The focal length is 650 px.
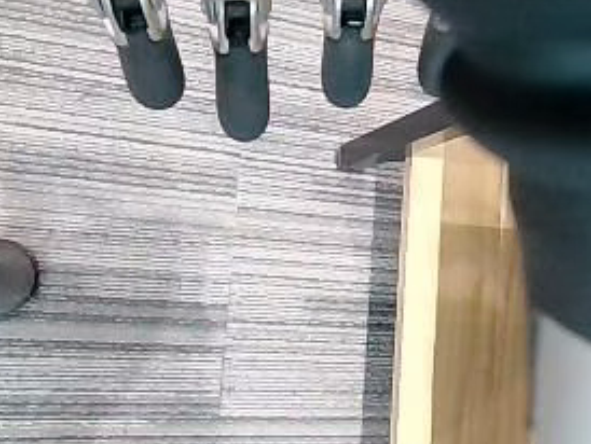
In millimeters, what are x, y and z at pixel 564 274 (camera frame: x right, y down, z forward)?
(26, 5, 65)

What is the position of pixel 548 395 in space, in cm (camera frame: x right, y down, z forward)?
(2.8, 1.9, 7.3)

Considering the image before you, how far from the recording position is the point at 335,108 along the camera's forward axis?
0.602 meters

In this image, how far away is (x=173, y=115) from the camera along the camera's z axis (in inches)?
21.56

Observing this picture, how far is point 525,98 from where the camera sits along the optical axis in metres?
0.064

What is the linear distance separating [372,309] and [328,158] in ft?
0.478

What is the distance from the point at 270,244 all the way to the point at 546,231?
0.509 metres

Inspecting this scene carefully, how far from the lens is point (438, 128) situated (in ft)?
1.473

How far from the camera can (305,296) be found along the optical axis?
1.908 ft

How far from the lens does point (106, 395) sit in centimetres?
51.7

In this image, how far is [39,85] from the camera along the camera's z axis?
511mm

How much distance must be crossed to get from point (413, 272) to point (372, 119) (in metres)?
0.173

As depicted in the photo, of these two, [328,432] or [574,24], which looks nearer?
[574,24]

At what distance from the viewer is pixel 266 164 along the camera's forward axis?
1.888ft

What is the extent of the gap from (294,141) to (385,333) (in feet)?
0.648

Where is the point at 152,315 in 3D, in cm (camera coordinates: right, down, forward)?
(-12.0, 7.8, 53.3)

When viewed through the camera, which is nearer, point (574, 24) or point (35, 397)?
point (574, 24)

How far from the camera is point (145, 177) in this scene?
0.536 meters

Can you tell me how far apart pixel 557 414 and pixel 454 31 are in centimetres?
4.2
